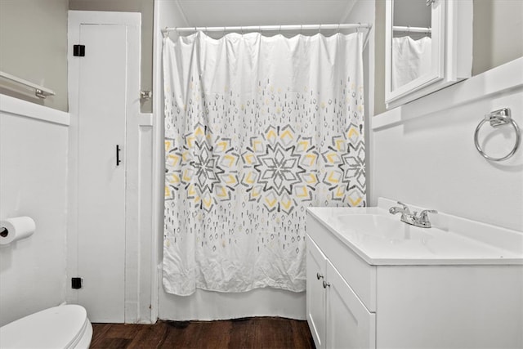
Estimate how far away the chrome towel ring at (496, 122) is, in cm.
90.0
